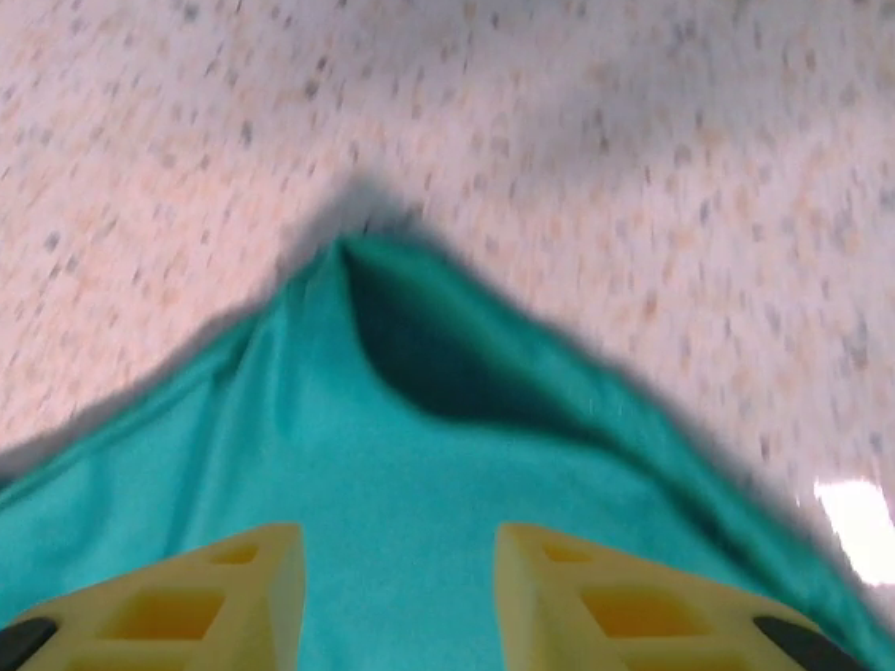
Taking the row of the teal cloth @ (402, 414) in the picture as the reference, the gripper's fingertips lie below it.
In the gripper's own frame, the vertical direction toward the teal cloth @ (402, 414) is down.
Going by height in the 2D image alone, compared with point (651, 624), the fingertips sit higher.
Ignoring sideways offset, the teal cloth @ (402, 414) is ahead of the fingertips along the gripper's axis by 2.6 inches.
